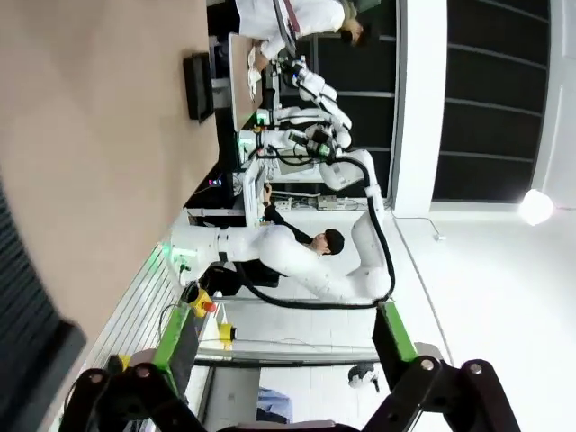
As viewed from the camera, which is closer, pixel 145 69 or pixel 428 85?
pixel 145 69

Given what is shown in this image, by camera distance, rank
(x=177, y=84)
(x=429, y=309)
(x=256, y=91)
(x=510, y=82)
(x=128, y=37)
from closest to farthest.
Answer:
(x=128, y=37) < (x=177, y=84) < (x=256, y=91) < (x=429, y=309) < (x=510, y=82)

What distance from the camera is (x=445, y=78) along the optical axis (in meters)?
4.15

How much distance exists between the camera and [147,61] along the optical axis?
0.53 metres

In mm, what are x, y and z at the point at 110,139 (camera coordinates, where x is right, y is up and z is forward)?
(-271, 125, 437)

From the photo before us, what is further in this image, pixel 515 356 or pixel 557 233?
pixel 557 233

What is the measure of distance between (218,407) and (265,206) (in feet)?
6.35

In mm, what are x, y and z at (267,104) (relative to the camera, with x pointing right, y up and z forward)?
(-211, 1225, 3295)

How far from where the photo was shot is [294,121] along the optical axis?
281.2 centimetres

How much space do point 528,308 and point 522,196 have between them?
9.398 feet

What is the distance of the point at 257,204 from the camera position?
240.9 cm

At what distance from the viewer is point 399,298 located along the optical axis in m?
3.51

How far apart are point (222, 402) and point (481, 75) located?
17.215 ft

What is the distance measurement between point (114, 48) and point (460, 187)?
224.25 inches

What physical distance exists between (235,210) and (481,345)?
2.77 metres

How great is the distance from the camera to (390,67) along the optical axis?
13.969 feet

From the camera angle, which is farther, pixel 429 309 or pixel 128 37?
pixel 429 309

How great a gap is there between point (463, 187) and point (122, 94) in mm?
5695

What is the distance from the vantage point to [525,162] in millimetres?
4653

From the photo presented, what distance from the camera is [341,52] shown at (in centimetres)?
423.2

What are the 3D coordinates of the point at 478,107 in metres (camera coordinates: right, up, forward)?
(2.993, 1.780, 4.304)

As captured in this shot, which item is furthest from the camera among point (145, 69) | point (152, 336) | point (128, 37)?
point (152, 336)

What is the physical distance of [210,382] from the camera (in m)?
1.10
